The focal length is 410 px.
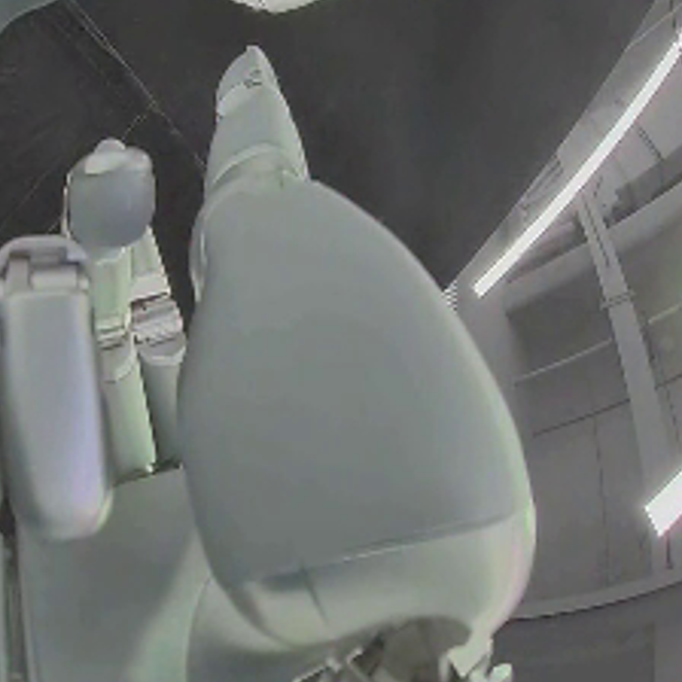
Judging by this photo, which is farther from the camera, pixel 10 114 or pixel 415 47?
pixel 415 47

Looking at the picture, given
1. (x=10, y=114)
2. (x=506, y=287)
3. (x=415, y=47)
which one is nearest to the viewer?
(x=10, y=114)

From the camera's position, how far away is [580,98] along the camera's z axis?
922mm

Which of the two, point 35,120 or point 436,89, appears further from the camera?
point 436,89

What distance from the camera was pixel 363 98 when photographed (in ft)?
2.853

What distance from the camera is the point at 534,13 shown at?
77.7cm

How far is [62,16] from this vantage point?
1.996 ft

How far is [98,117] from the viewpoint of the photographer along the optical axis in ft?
2.279

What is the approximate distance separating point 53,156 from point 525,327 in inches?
128.91

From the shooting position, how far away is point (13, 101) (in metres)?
0.539

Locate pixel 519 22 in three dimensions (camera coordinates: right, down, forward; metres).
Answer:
(0.440, -0.537, 0.789)

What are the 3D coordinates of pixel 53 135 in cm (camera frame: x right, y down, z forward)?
(-55.2, -30.5, 61.2)

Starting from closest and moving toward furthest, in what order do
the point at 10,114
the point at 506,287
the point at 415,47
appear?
1. the point at 10,114
2. the point at 415,47
3. the point at 506,287

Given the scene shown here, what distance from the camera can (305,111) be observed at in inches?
34.40

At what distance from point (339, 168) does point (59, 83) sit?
672 mm

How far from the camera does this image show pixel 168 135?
84.3 cm

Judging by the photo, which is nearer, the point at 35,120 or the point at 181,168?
the point at 35,120

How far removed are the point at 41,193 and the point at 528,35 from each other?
42.80 inches

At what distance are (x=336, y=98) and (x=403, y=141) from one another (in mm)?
188

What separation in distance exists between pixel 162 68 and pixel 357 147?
0.489m

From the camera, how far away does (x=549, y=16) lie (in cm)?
78.5

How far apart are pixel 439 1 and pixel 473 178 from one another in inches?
15.10

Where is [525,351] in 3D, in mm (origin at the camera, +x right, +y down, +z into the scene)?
(1490, 118, 3273)
